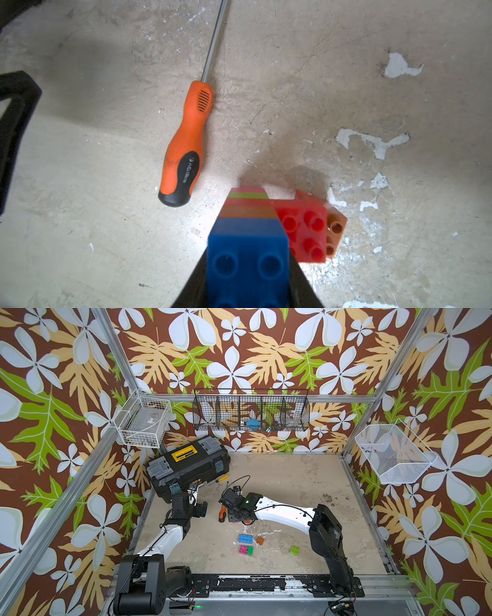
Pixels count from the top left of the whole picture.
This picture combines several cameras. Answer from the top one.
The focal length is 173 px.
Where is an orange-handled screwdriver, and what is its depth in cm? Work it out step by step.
Location: (185, 149)
Edge pixels: (172, 206), (215, 25)
Size in pixels = sqrt((215 - 172)**2 + (206 - 25)**2) = 186 px
Real size ~ 16.8 cm
Depth = focal length * real size / size in pixels = 173 * 16.8 / 186 = 15.6 cm
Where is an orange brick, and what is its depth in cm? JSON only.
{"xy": [336, 231], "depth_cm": 12.5}
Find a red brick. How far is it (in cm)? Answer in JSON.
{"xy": [303, 231], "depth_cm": 10.9}
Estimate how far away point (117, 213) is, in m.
0.192
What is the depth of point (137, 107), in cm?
18.6
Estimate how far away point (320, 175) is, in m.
0.164
